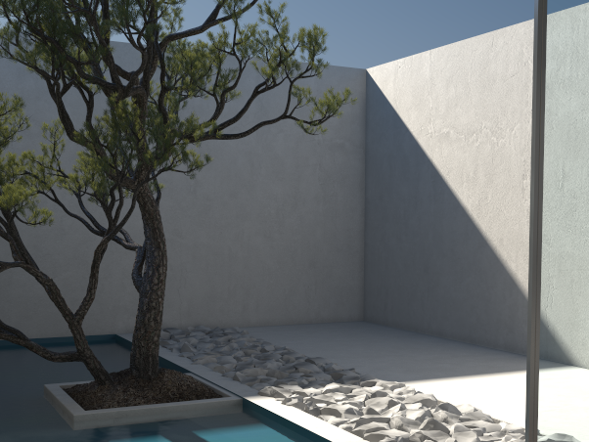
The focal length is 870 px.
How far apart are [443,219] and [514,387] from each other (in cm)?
274

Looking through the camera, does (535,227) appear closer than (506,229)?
Yes

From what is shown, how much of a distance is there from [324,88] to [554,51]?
6233 mm

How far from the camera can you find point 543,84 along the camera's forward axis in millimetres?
3100

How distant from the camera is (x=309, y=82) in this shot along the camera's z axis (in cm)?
922

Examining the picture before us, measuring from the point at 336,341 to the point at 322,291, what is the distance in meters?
1.50

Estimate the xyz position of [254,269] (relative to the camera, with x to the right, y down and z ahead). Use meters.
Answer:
(-0.40, 0.50, 8.97)

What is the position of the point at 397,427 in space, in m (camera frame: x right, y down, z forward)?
(0.54, 1.09, 4.47)

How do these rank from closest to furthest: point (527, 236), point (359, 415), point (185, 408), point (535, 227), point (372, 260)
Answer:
point (535, 227) → point (359, 415) → point (185, 408) → point (527, 236) → point (372, 260)

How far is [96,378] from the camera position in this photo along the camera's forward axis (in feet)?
17.7

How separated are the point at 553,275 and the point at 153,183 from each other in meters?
3.22

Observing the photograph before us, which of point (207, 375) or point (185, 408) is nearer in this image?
point (185, 408)

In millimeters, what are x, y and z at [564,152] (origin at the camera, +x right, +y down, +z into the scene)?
(1000, -258, 3160)

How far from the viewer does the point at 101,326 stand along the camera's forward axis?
832 cm

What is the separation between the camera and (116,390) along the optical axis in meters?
5.30

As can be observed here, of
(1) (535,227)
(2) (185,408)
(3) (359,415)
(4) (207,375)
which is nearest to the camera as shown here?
(1) (535,227)

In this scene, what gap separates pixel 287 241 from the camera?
9.11 meters

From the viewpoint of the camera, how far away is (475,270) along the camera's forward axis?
301 inches

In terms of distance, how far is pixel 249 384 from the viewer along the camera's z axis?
5.79 meters

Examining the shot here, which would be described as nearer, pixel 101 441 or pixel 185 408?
pixel 101 441

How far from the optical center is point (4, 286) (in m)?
7.98

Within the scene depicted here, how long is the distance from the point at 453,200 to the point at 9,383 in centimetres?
412

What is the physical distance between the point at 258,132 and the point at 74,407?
174 inches
